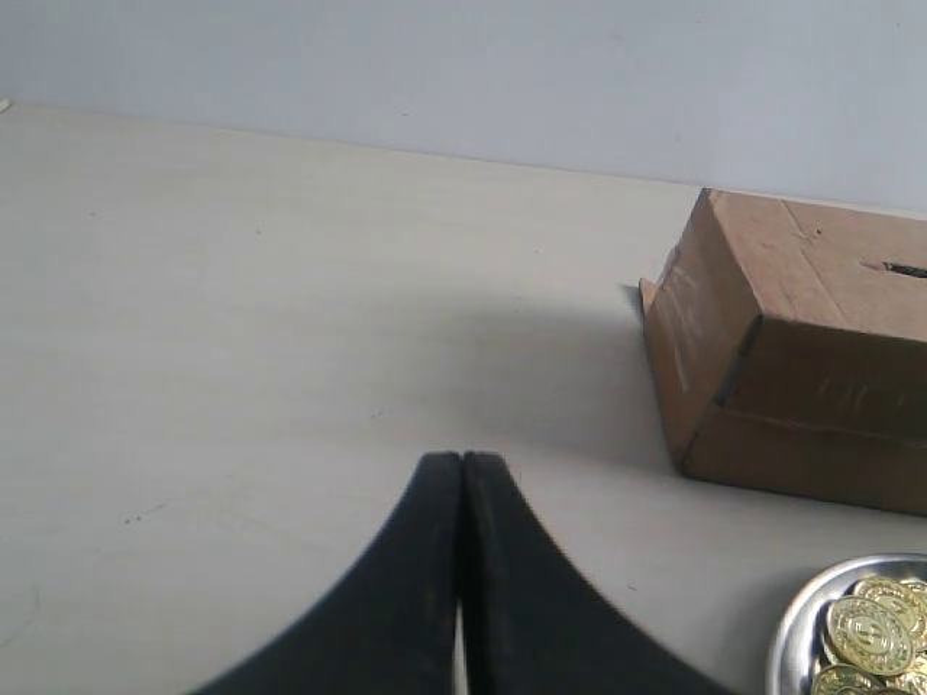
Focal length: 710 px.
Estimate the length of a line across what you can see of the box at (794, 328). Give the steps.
True span: about 16.3 cm
Edge pixels: (770, 491), (813, 204)
Span in pixels = sqrt((813 - 770)^2 + (491 - 204)^2) = 290 px
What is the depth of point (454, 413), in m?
0.388
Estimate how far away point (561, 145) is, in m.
0.665
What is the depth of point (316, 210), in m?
0.553
